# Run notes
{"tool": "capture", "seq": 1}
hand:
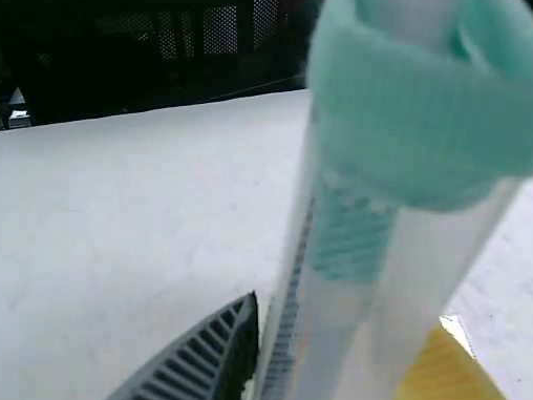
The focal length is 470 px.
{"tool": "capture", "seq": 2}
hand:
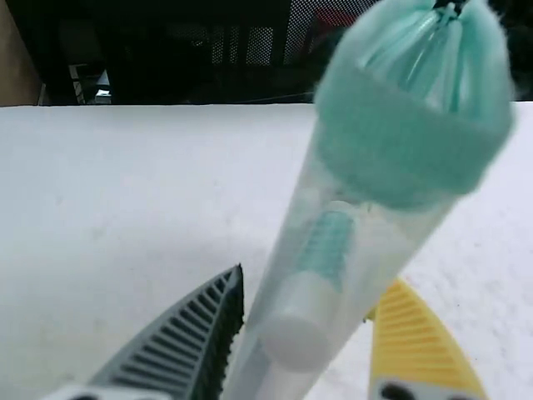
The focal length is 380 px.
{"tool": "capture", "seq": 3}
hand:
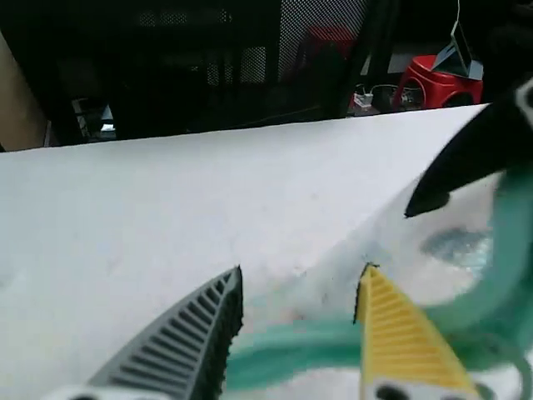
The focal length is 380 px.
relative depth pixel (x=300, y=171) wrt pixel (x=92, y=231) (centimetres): 8
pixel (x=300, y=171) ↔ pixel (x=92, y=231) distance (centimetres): 23
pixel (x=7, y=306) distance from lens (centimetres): 30
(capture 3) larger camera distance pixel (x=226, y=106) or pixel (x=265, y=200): pixel (x=226, y=106)
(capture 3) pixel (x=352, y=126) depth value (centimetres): 53
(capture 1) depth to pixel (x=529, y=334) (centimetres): 28
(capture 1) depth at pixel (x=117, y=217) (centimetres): 36
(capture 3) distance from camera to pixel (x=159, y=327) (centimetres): 10
